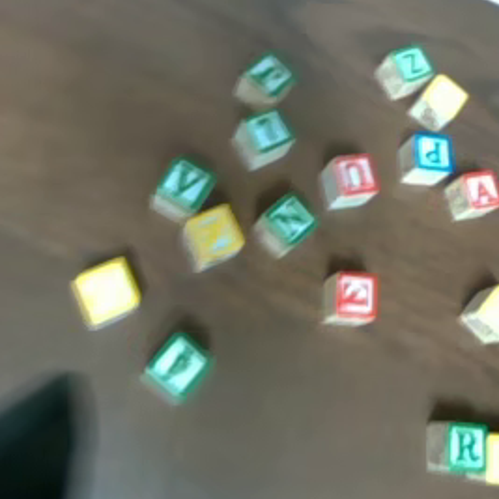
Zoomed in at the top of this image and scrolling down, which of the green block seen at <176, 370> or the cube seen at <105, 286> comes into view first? the cube
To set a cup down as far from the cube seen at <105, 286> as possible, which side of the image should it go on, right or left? right
